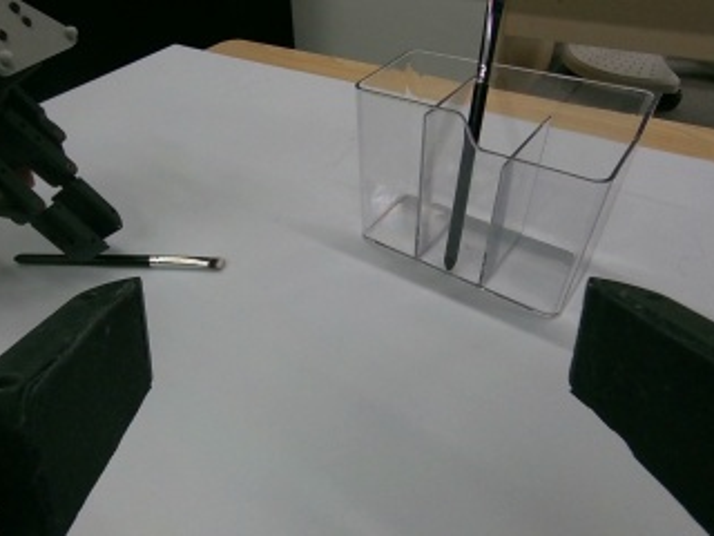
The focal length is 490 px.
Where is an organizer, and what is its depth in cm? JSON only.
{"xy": [565, 123], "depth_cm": 24.6}
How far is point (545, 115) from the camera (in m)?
0.251
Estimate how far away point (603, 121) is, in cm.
23.3
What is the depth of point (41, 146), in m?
0.290
